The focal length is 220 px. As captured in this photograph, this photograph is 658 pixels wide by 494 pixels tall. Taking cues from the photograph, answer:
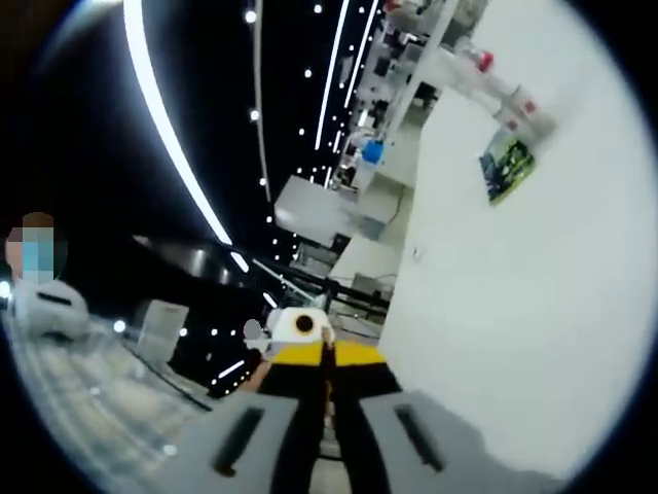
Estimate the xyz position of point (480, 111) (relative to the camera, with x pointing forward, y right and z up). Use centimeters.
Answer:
(35.2, 37.1, 32.8)

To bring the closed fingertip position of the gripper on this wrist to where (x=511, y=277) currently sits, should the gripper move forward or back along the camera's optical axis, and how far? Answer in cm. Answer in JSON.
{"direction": "forward", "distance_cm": 6.4}

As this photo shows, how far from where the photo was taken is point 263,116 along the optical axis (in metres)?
3.105

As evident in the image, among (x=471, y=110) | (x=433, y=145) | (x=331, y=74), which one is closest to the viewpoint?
(x=471, y=110)

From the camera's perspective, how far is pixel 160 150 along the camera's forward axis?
1634 mm

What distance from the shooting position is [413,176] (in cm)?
271.4

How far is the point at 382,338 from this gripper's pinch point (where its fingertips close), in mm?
451

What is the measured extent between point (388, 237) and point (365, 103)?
11.762 ft

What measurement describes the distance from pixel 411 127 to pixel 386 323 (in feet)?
8.799

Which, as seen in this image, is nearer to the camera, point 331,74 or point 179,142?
point 179,142

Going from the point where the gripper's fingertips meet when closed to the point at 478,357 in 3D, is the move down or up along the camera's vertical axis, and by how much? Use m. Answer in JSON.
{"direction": "down", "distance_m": 0.083}

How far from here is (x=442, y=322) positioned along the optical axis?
305 mm

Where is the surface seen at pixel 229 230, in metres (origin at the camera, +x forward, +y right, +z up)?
(3.786, -1.887, 0.292)

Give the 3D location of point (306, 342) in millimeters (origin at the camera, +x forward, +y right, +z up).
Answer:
(231, -26, -112)

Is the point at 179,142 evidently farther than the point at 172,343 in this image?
No

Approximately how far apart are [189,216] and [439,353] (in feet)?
10.458

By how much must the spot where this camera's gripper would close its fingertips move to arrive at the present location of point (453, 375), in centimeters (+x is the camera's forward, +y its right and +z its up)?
(8.8, 15.7, -12.0)

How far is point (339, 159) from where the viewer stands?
5359 mm

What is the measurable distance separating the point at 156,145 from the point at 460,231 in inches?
102.22

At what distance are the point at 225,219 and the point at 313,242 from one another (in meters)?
2.440

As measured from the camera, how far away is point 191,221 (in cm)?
264.4

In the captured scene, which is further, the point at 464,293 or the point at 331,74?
the point at 331,74

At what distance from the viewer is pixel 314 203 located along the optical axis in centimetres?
476.9

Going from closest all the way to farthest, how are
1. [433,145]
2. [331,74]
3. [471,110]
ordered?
[471,110] → [433,145] → [331,74]

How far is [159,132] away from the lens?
3.716 feet

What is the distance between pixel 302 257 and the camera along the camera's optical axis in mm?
5559

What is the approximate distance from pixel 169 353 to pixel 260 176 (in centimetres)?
351.8
